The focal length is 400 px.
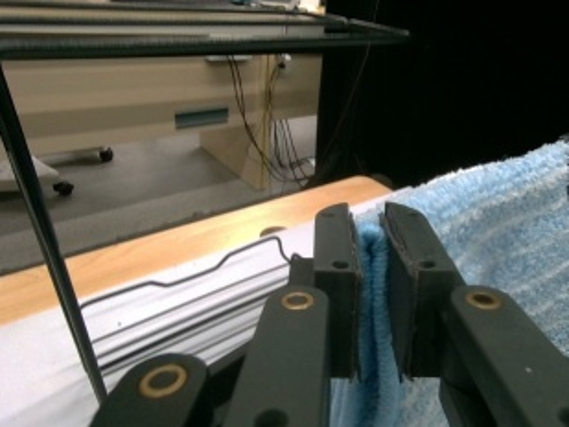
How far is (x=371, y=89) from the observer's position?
1418mm

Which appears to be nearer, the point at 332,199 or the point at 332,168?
the point at 332,199

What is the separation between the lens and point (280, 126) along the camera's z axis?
1.82 meters

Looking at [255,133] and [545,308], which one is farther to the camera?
[255,133]

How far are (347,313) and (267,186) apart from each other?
70.93 inches

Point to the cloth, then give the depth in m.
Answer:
[525, 243], 0.151 m

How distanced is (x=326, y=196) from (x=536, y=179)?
498 millimetres

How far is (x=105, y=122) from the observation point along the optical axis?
1365mm

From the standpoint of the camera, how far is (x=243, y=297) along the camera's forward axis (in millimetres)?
416

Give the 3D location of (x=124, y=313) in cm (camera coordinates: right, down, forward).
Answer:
(-14.8, 9.4, 38.9)

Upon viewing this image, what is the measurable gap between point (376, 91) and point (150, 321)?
126.1cm

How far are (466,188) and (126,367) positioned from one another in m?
0.31

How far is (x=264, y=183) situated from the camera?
1.85 meters

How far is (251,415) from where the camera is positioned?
47mm

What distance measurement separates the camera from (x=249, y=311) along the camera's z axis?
39.9 cm

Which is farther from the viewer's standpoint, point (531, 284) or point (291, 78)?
point (291, 78)

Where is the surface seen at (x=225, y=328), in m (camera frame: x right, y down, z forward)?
(-0.054, 0.107, 0.380)

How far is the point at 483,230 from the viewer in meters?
0.14
